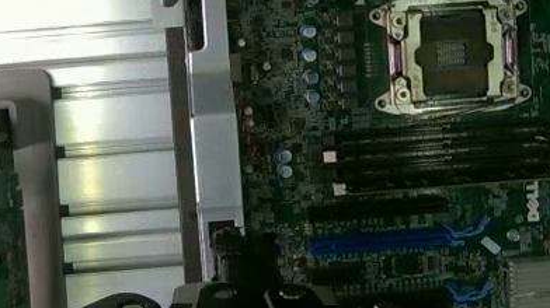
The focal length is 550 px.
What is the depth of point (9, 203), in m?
0.327
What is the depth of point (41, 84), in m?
0.364
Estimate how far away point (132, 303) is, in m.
0.104
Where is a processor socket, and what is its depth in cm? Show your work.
Position in the image: (451, 44)
Edge pixels: (387, 58), (516, 49)
Span in the image = sqrt((516 - 387)^2 + (58 - 49)^2) = 129 px
Real span: about 8.4 cm
Depth = focal length * real span / span in the image = 550 * 8.4 / 129 = 35.8 cm
